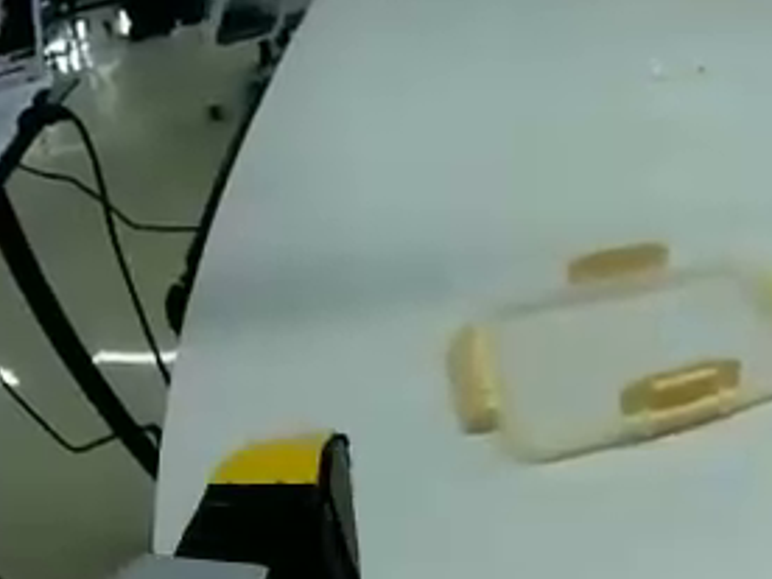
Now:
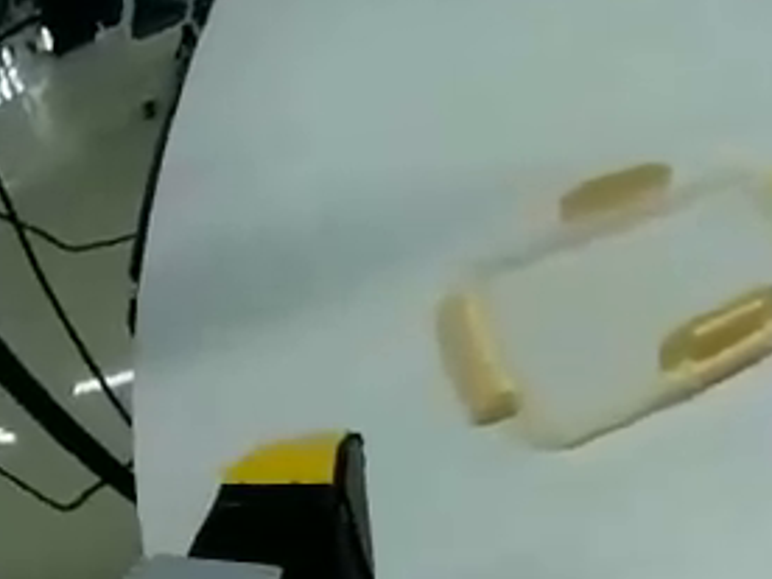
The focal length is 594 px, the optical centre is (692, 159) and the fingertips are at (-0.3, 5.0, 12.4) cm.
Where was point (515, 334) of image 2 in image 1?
[512, 367]
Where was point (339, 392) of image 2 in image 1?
[352, 393]
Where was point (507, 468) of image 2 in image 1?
[488, 475]
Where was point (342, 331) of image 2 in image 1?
[367, 343]
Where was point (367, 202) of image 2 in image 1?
[407, 241]
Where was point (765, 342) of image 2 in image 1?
[717, 407]
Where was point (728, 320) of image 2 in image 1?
[684, 381]
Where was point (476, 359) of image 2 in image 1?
[476, 383]
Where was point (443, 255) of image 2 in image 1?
[464, 295]
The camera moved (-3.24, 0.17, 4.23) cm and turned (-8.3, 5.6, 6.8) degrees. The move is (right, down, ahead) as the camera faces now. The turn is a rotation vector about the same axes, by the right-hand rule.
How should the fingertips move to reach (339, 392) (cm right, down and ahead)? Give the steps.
Same point in image 1: (352, 393)
Lens distortion: too large to triangulate
Depth ≈ 21.1 cm
Right of the camera ≈ -15.4 cm
Down from the camera ≈ 10.2 cm
Offset = (right, down, depth) − fingertips = (-15.4, 10.2, 21.1) − (-0.3, 5.0, 12.4) = (-15.1, 5.2, 8.7) cm
Between the fingers? no
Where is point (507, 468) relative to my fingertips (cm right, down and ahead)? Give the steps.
Same point in image 1: (488, 475)
Lens distortion: too large to triangulate
Depth ≈ 19.7 cm
Right of the camera ≈ -7.1 cm
Down from the camera ≈ 11.8 cm
Offset = (right, down, depth) − fingertips = (-7.1, 11.8, 19.7) − (-0.3, 5.0, 12.4) = (-6.8, 6.8, 7.3) cm
Between the fingers? no
